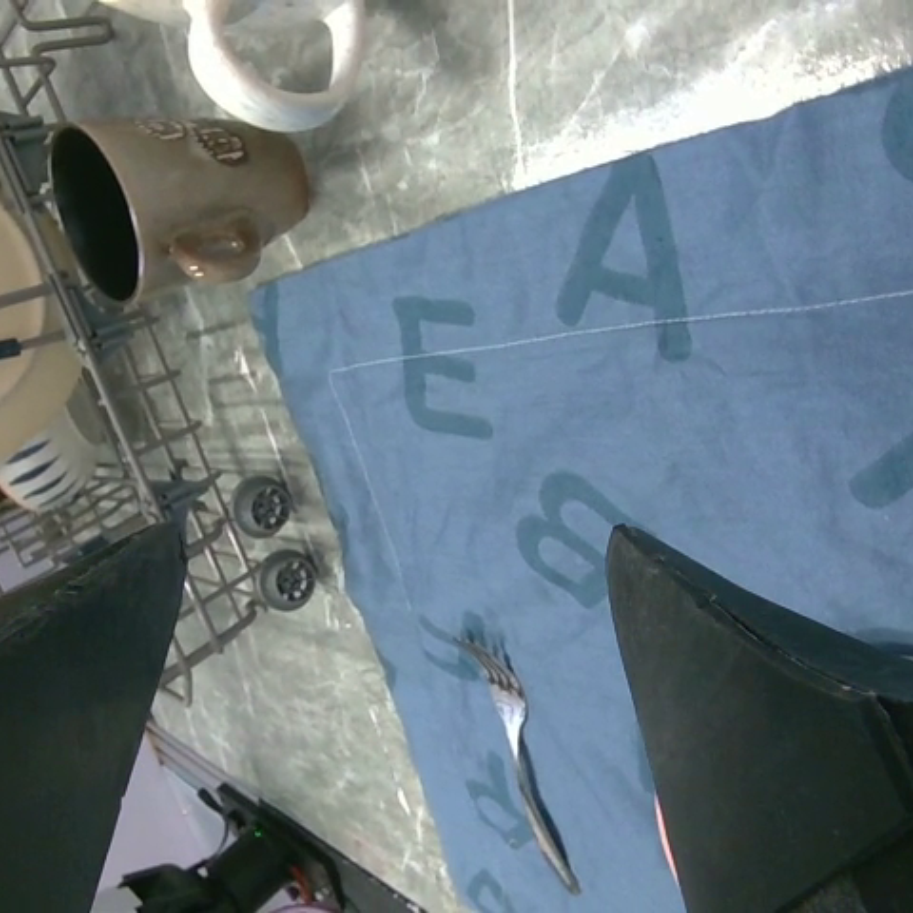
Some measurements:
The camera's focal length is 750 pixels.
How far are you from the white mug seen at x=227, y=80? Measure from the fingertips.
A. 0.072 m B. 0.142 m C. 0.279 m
B
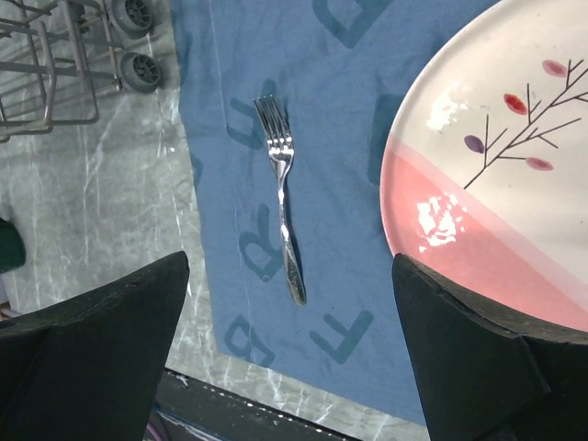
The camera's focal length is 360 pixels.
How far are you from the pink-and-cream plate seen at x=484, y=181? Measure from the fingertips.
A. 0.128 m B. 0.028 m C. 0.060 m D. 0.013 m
A
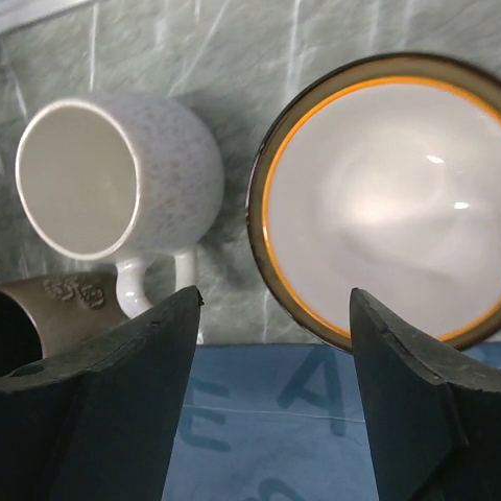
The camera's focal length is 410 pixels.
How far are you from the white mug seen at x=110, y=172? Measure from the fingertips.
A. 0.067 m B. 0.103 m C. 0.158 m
C
